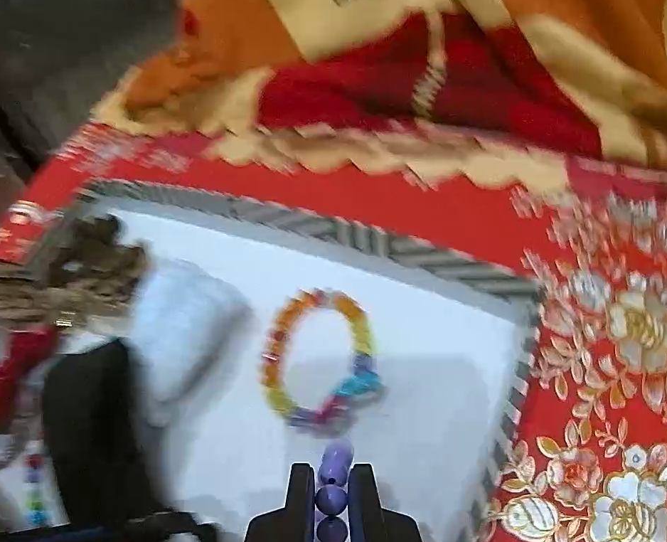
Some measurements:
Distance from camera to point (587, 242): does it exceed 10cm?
Yes.
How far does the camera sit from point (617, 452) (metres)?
0.163m.
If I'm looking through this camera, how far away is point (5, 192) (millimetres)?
Its depth is about 1109mm.
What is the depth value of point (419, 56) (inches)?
Roughly 13.9in.
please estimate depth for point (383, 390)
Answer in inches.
Point (383, 390) sits about 7.9in away.
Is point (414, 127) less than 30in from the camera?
Yes.
